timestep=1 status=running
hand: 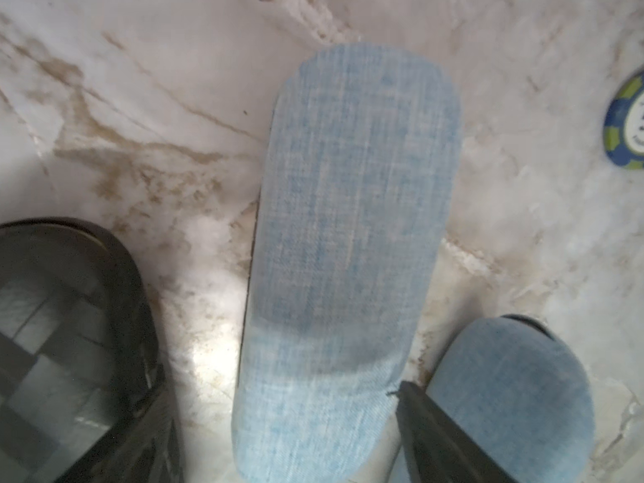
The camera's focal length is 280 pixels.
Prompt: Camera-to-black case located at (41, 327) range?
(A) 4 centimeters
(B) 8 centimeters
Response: B

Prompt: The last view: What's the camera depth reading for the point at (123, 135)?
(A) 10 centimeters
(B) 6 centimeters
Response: A

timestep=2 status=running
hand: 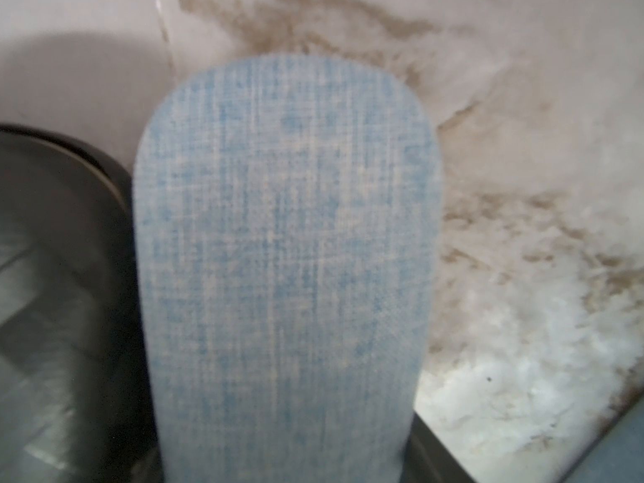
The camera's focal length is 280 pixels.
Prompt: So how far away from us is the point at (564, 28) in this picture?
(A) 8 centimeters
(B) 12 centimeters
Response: A

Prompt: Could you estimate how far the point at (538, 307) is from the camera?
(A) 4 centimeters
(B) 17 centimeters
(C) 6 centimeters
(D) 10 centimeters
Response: D

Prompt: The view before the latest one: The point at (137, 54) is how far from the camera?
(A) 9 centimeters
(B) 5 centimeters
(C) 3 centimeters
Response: A

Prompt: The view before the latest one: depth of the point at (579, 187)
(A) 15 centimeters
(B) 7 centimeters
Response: A

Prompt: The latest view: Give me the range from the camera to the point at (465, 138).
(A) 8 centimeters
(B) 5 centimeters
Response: A

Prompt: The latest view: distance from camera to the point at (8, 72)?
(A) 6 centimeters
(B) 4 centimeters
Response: A

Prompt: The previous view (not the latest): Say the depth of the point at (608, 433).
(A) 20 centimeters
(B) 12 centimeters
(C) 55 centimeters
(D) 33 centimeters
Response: A

